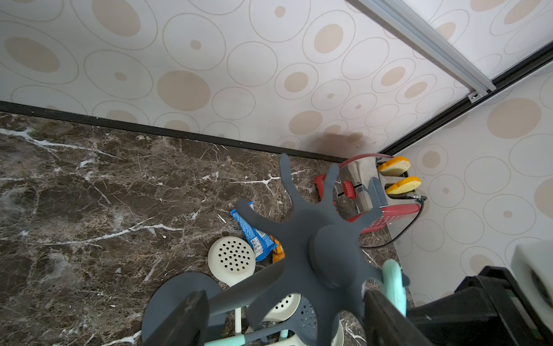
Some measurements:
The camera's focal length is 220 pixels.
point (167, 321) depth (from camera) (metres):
0.074
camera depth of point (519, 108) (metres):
0.567
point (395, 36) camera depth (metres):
0.441
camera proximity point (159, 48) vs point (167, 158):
point (159, 48)
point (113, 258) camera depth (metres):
0.379
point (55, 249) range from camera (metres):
0.350
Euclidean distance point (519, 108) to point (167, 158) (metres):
0.922
